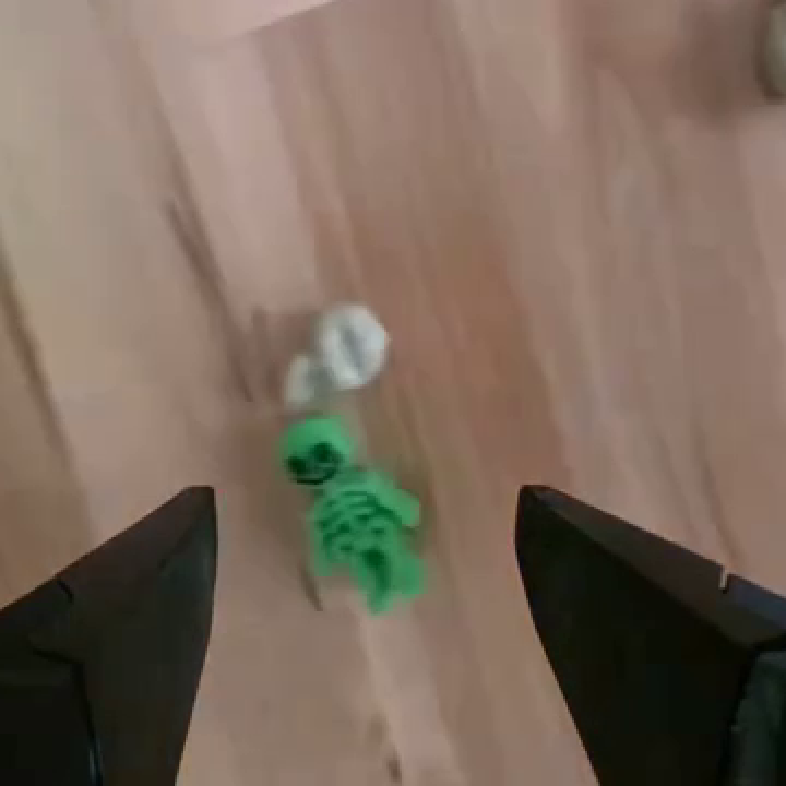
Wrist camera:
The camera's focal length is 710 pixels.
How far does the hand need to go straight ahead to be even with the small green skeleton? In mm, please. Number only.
6
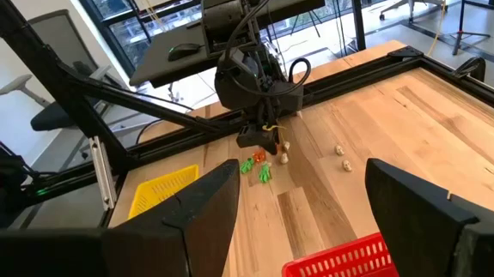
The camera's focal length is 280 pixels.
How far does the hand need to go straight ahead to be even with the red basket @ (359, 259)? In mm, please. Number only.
136
